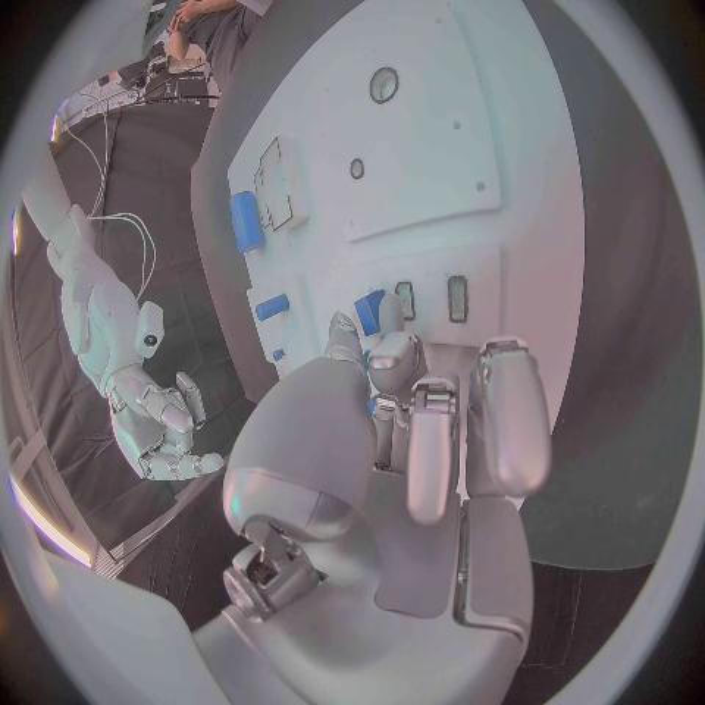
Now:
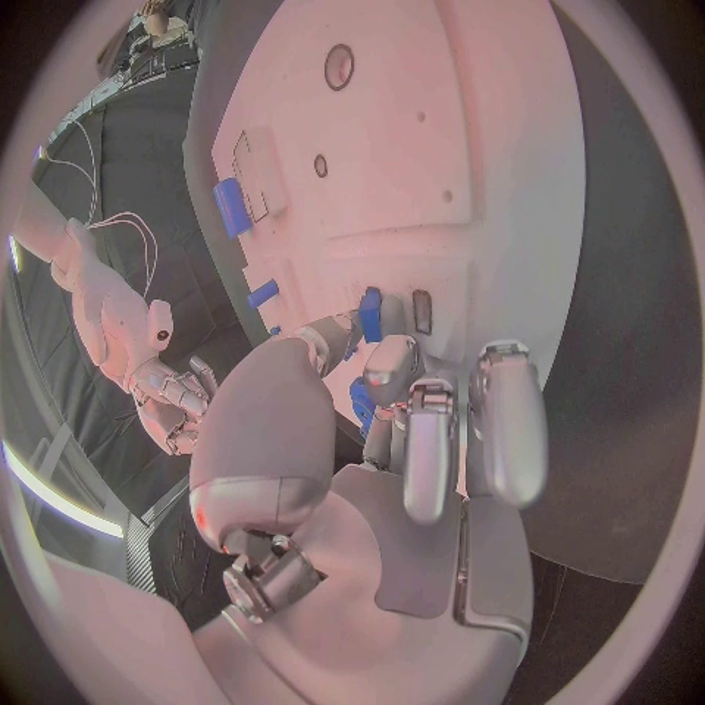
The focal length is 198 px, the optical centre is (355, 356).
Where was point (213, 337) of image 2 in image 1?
[201, 374]
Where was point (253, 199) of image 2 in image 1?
[274, 208]
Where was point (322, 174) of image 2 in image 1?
[358, 176]
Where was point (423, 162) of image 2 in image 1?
[459, 160]
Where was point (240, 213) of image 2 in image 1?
[254, 226]
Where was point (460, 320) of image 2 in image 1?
[495, 302]
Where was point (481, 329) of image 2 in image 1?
[512, 311]
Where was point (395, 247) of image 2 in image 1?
[429, 240]
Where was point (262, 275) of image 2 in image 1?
[270, 291]
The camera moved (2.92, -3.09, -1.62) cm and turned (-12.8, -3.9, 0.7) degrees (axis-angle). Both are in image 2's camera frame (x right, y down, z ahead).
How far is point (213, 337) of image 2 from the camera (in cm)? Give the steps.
Match in image 1: (201, 374)
Lens distortion: too large to triangulate
Estimated depth ~ 100.7 cm
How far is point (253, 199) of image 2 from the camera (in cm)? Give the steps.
Match in image 1: (274, 208)
Lens distortion: too large to triangulate
Estimated depth ~ 15.9 cm
